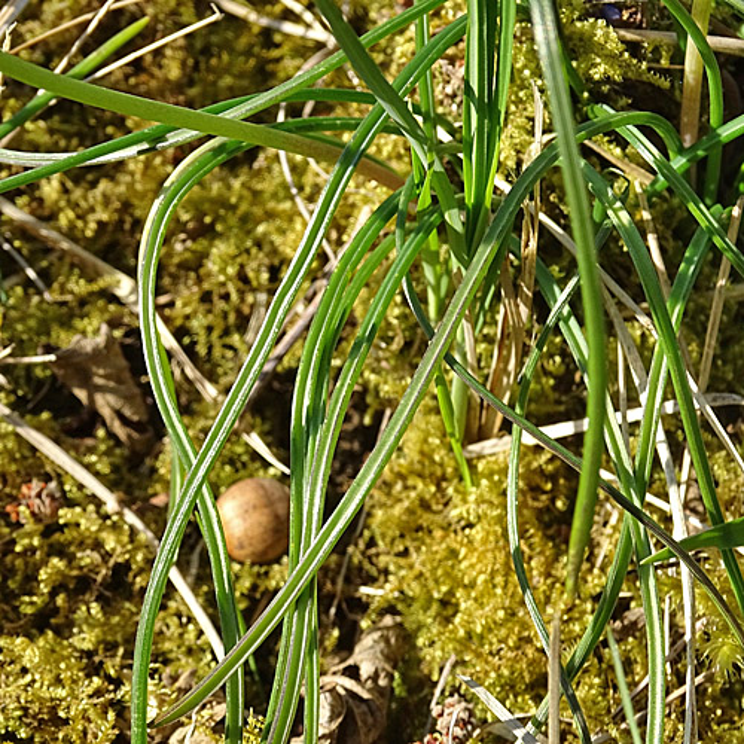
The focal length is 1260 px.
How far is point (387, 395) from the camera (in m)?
0.27
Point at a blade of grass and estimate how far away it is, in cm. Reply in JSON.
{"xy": [252, 372], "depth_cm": 19.8}
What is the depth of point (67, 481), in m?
0.26
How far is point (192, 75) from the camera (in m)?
0.30
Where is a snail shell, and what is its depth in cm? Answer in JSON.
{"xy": [255, 520], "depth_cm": 25.3}
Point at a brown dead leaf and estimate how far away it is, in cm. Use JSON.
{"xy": [106, 386], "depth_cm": 27.5}
